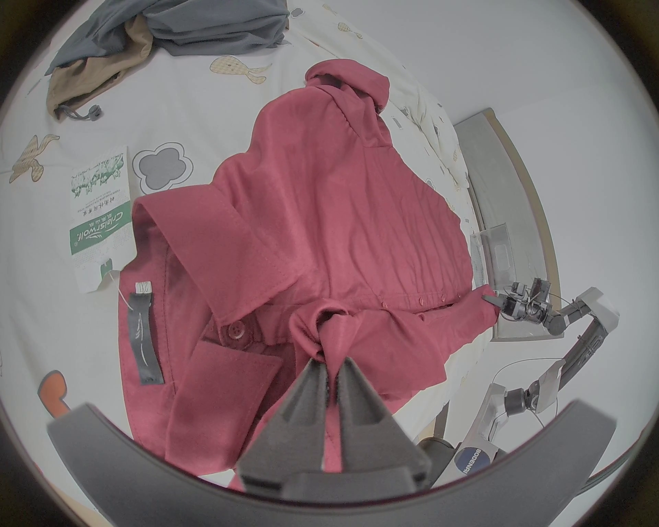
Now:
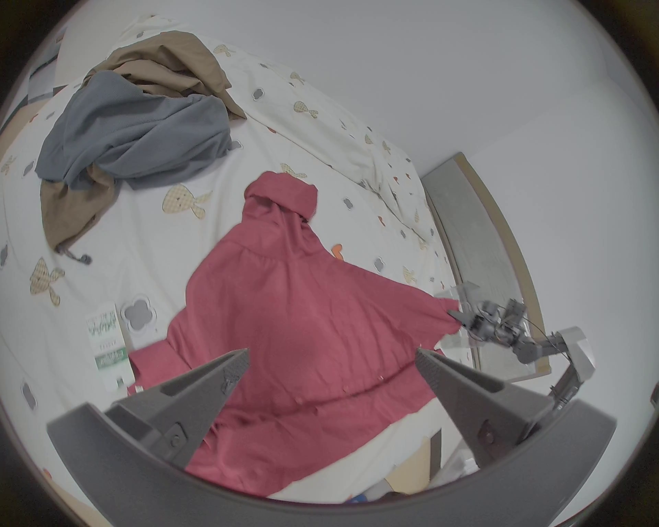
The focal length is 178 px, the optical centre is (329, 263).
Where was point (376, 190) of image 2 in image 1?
[417, 121]
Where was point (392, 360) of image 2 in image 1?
[449, 285]
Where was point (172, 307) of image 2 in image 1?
[222, 155]
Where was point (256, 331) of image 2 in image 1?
[341, 203]
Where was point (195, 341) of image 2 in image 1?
[269, 184]
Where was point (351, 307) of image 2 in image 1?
[418, 215]
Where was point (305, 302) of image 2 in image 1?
[381, 193]
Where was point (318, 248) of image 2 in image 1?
[389, 142]
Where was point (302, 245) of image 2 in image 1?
[377, 131]
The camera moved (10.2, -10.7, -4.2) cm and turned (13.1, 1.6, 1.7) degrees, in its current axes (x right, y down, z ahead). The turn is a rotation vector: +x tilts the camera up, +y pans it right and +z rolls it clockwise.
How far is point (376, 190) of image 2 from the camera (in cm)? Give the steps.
Same point in image 1: (417, 121)
Lens distortion: too large to triangulate
Depth by eye ≈ 61.8 cm
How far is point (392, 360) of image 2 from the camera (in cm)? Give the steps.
Same point in image 1: (449, 285)
Lens distortion: too large to triangulate
Depth by eye ≈ 35.8 cm
